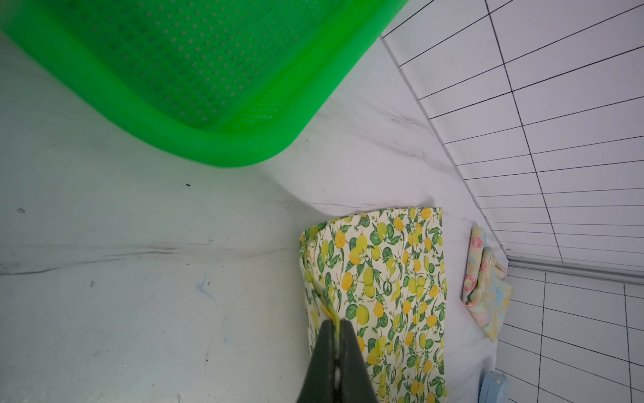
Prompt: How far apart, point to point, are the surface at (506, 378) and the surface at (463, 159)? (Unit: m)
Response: 0.534 m

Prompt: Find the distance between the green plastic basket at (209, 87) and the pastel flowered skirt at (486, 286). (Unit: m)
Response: 0.667 m

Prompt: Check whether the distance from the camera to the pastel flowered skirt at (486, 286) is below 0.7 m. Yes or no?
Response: yes

